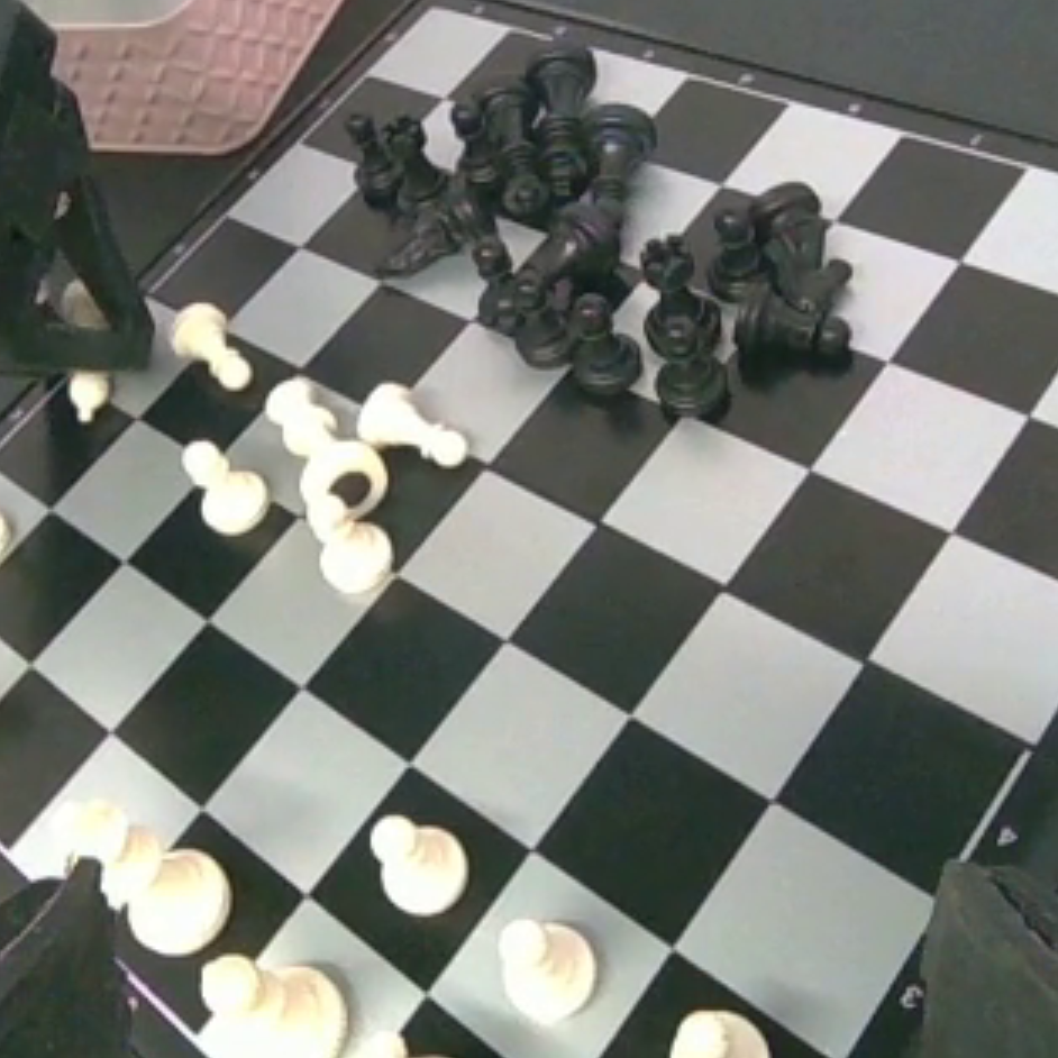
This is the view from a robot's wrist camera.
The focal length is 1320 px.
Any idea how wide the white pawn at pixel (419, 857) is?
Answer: About 15 mm.
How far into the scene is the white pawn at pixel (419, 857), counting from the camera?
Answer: About 239 mm.
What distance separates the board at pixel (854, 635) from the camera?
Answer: About 249 mm.
